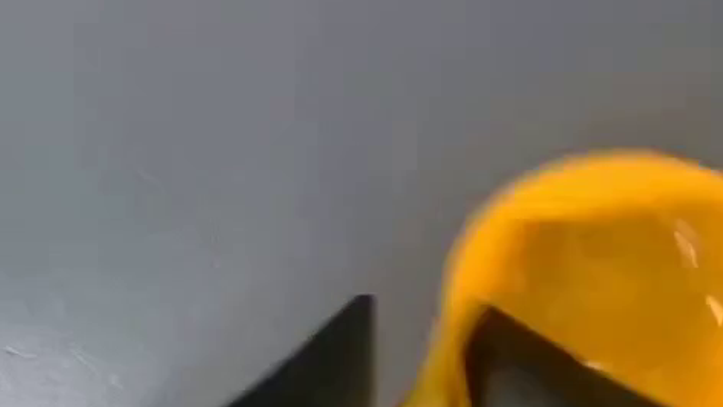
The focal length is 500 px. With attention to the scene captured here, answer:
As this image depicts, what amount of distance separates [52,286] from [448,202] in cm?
10.7

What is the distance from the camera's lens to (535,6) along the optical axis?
0.10 m

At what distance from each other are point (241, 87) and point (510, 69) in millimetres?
58

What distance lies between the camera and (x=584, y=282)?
103 mm

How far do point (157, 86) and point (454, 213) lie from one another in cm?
7.3

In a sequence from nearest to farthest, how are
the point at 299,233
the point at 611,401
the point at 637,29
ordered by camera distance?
1. the point at 611,401
2. the point at 637,29
3. the point at 299,233

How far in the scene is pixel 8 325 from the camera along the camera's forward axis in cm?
13.9

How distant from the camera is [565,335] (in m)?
0.10

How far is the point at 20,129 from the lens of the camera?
12.1 cm

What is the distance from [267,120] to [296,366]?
6.1 centimetres

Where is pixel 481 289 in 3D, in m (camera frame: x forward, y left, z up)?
(0.104, -0.026, -0.018)

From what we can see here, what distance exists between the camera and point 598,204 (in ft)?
0.33

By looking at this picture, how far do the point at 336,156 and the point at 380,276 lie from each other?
0.03m

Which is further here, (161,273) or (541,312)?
(161,273)

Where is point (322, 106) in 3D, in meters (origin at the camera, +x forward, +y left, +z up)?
(0.111, 0.008, 0.021)

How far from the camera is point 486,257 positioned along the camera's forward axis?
4.13 inches

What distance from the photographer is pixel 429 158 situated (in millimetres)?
111

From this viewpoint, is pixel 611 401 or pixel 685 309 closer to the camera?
pixel 611 401

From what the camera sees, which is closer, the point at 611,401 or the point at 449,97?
the point at 611,401

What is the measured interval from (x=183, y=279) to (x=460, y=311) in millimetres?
72

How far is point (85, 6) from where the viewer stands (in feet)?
0.36

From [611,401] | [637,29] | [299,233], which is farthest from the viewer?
[299,233]

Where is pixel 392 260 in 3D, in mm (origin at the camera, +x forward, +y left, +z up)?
(120, -8, -14)
